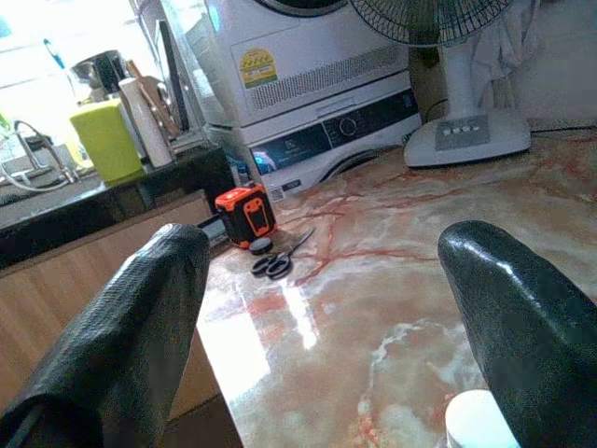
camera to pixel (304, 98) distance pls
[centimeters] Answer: 105.2 cm
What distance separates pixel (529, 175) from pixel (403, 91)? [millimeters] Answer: 620 mm
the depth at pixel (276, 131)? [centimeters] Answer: 104.0 cm
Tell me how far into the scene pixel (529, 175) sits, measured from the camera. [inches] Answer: 24.8 in
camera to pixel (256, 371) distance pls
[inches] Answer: 15.8 in
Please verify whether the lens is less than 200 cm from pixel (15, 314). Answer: yes
